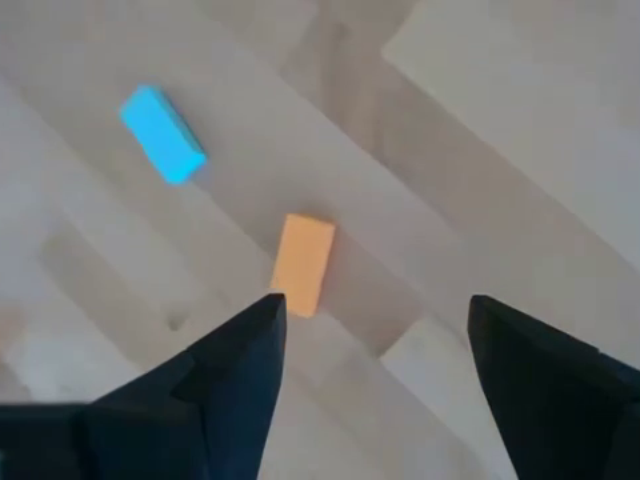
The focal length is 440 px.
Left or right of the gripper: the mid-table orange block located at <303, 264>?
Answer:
The mid-table orange block located at <303, 264>? left.
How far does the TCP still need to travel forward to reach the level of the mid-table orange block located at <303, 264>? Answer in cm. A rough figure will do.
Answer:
Around 15 centimetres to go.
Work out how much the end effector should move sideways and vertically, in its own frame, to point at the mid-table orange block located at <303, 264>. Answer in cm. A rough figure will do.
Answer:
It's 3 centimetres left and 5 centimetres down in the gripper's frame.
